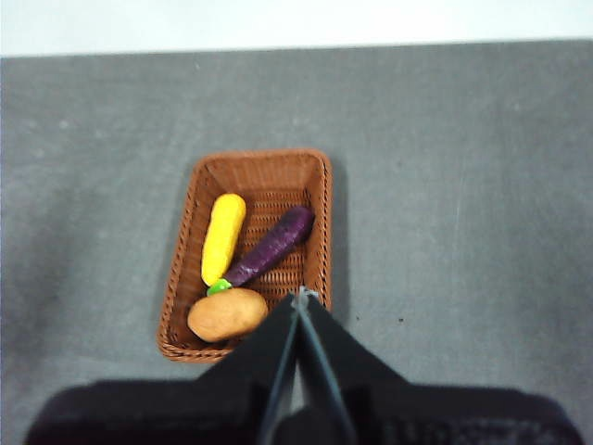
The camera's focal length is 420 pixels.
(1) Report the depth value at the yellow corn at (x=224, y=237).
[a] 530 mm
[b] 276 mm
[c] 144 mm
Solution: [a]
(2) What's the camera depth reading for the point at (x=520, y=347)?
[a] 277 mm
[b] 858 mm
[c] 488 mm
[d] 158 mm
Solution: [c]
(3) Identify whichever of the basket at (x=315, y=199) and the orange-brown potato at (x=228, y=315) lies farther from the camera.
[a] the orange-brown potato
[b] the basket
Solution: [b]
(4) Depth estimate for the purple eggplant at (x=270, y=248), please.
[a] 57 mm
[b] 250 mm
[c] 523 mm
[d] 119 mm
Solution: [c]
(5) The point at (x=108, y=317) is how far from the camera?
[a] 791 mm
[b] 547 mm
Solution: [b]
